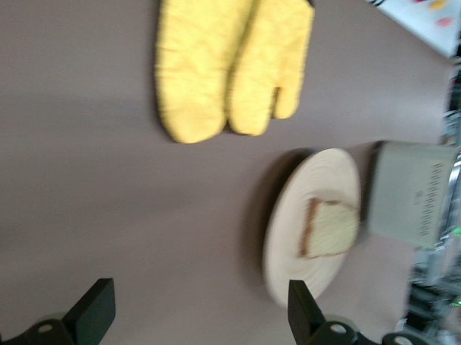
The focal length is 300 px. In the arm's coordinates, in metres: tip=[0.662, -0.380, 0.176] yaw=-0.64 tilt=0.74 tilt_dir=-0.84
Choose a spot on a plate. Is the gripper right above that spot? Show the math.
Plate: at (294, 251)
Going straight down, the gripper lands at: (90, 220)
Error right in the picture ≈ 0.343 m
Error up in the picture ≈ -0.144 m
Picture right, in the arm's axes = (cos(yaw), sin(yaw)) = (cos(-0.64), sin(-0.64)) = (0.802, -0.597)
Picture up, in the arm's axes = (-sin(yaw), cos(yaw)) = (0.597, 0.802)
Move = error right × picture right + error up × picture up = 0.343 × (0.802, -0.597) + (-0.144) × (0.597, 0.802) = (0.189, -0.320) m
Goal = tip + move = (0.662, -0.380) + (0.189, -0.320) = (0.851, -0.700) m
Distance to move = √(0.189² + (-0.320)²) = 0.372 m
Lined up (within 0.02 m)? 0.372 ≥ 0.02, so no
